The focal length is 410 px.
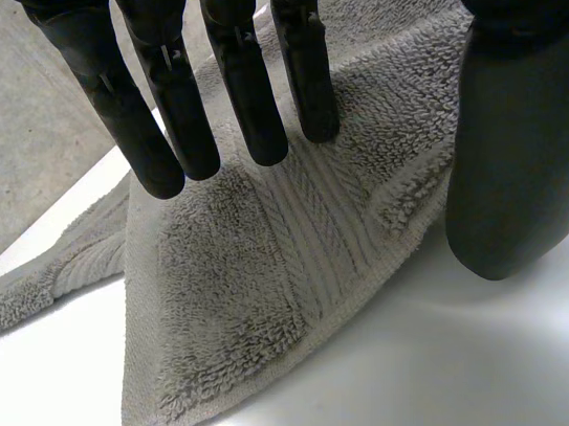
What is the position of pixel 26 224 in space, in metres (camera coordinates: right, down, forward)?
(-0.346, 0.016, 0.553)

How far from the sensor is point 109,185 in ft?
1.731

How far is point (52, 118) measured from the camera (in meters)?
0.567

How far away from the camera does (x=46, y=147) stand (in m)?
0.564

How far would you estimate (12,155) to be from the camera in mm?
539

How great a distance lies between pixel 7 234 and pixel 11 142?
0.121 metres

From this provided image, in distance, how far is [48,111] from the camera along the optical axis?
1.847ft

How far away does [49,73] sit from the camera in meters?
0.562

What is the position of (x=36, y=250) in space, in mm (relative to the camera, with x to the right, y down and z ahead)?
(-297, 45, 492)

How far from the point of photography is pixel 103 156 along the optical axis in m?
0.611

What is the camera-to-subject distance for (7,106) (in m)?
0.534

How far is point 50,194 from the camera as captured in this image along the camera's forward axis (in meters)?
0.570

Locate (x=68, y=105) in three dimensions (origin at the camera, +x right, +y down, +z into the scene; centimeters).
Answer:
(-30.3, -15.2, 57.8)
